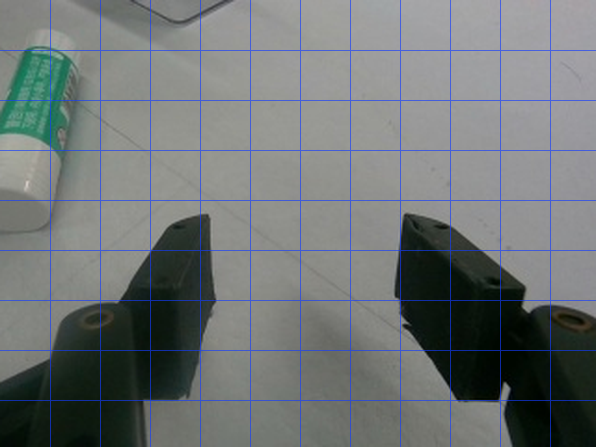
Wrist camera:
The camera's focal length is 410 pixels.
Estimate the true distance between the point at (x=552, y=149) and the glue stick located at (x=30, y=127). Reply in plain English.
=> Between the point at (x=552, y=149) and the glue stick located at (x=30, y=127), the distance is 22.1 centimeters.
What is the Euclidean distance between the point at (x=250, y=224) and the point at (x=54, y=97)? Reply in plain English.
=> The point at (x=250, y=224) and the point at (x=54, y=97) sit about 9.5 centimeters from each other.
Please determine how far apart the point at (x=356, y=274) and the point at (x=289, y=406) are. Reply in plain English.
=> The 3D distance between the point at (x=356, y=274) and the point at (x=289, y=406) comes to 5.1 centimeters.
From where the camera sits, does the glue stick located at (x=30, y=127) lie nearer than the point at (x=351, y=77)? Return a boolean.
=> True
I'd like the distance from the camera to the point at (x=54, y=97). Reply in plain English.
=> The camera is separated from the point at (x=54, y=97) by 15.6 centimeters.
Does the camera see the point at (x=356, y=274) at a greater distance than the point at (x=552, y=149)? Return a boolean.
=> False
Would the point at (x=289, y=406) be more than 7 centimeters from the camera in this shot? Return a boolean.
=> True
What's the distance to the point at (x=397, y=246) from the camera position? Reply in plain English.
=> The point at (x=397, y=246) appears at a camera distance of 15.6 centimeters.
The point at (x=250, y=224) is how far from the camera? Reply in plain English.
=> The distance between the lens and the point at (x=250, y=224) is 15.5 centimeters.
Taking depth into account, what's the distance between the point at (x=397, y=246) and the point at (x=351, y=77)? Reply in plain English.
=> A straight line from the point at (x=397, y=246) to the point at (x=351, y=77) would be 10.2 centimeters long.
